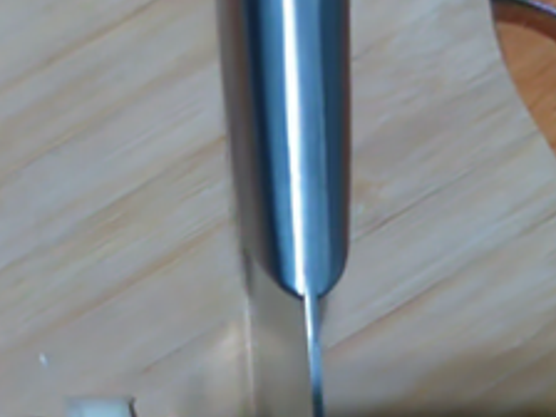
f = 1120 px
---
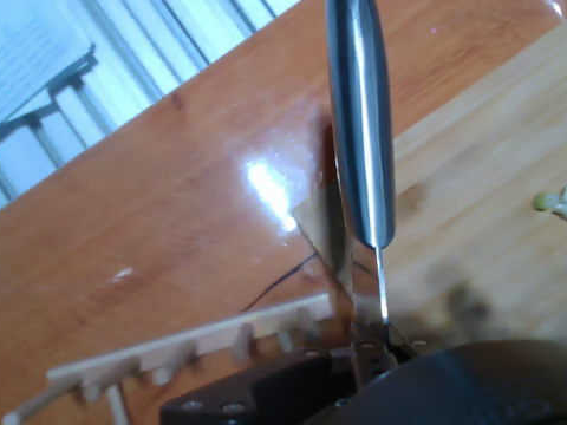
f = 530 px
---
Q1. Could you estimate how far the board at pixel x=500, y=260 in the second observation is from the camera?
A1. 39.0 centimeters

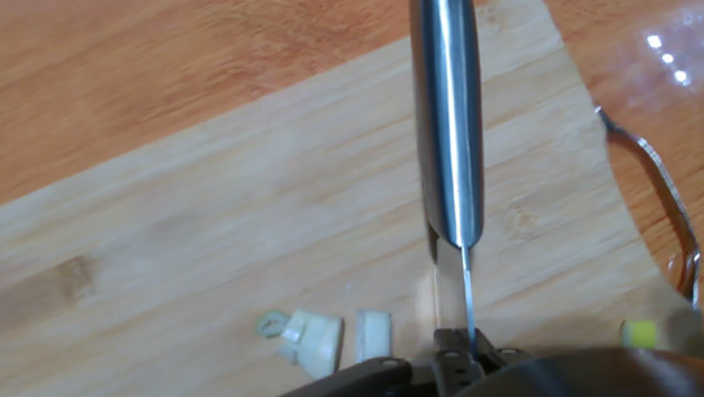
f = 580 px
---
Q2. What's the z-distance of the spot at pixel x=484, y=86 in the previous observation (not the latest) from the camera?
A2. 40.0 centimeters

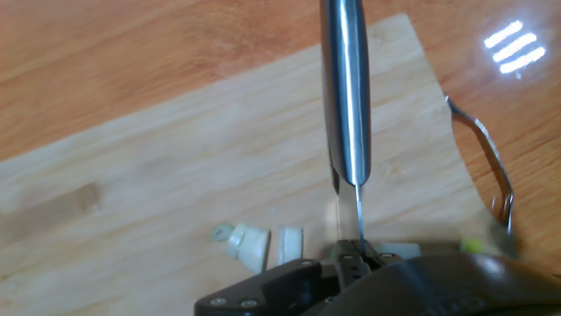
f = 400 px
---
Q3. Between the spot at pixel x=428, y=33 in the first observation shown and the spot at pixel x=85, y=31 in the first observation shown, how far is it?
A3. 8.4 centimeters

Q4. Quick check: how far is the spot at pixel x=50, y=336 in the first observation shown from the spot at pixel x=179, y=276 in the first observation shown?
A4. 3.4 centimeters

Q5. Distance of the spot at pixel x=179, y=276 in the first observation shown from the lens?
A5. 27.0 centimeters

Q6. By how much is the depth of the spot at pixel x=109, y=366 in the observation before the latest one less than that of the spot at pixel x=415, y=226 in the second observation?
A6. 13.0 centimeters

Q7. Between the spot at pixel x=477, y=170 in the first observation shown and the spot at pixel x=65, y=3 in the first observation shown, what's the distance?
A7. 10.9 centimeters

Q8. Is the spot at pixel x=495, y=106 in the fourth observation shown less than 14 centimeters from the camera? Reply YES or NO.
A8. NO

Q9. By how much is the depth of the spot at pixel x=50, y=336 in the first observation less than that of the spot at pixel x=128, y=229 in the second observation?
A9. 14.7 centimeters

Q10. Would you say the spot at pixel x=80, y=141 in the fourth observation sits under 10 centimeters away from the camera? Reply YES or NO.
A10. NO

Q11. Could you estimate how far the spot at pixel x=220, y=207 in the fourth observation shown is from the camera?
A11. 26.6 centimeters

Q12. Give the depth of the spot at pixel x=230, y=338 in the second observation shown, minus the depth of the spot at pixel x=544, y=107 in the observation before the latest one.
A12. 10.9 centimeters

